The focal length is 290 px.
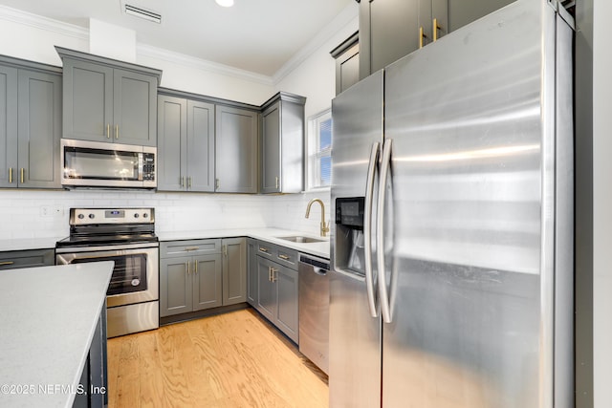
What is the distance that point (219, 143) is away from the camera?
348cm

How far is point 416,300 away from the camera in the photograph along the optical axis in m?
1.07

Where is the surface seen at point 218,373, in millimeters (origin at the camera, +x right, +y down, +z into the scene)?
(-630, 1219, 2109)

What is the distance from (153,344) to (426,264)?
8.23ft

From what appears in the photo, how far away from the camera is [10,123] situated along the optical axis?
100 inches

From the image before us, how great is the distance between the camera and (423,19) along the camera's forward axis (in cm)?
125

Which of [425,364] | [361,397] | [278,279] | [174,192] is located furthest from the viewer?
[174,192]

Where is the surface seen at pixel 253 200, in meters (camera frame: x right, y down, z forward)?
(-0.72, -0.05, 4.05)

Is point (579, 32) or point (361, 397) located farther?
point (361, 397)

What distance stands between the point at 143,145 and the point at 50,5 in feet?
4.75

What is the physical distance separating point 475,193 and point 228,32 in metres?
3.12

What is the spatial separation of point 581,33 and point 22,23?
4.25m

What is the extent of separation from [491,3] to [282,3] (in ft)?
7.01

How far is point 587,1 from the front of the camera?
848mm

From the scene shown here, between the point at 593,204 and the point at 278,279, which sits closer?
the point at 593,204

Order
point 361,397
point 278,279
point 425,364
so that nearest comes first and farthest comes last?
point 425,364, point 361,397, point 278,279

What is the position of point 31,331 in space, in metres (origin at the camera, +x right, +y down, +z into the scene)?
(-0.72, 0.33, 0.77)

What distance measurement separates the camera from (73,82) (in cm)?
263

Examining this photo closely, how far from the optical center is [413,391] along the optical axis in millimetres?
1079

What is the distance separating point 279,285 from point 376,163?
68.8 inches

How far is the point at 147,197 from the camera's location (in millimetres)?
3326

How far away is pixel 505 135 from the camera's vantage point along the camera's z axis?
0.83m

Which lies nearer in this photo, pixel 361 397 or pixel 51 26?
pixel 361 397
